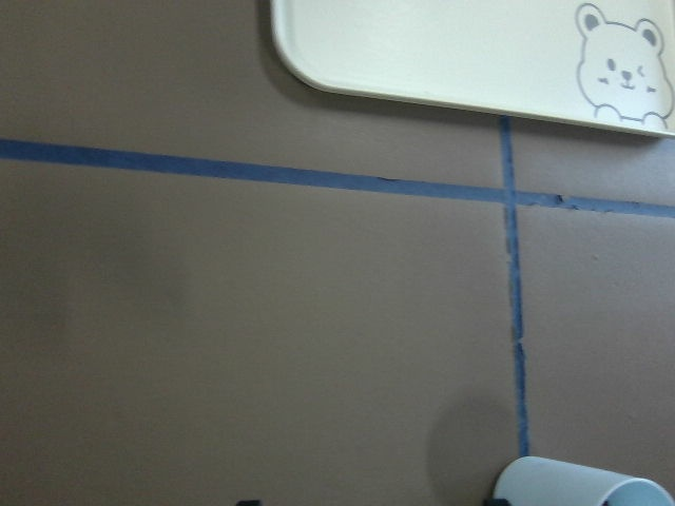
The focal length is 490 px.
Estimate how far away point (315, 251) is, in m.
0.30
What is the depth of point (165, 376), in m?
0.26
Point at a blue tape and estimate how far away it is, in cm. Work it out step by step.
Pixel: (504, 121)
Endpoints: (506, 116), (525, 456)
Size in the image = sqrt((525 - 506)^2 + (456 - 116)^2) = 341 px
Real size: about 24.3 cm
Depth = focal length * real size / size in the image = 490 * 24.3 / 341 = 34.9 cm
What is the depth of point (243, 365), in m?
0.28
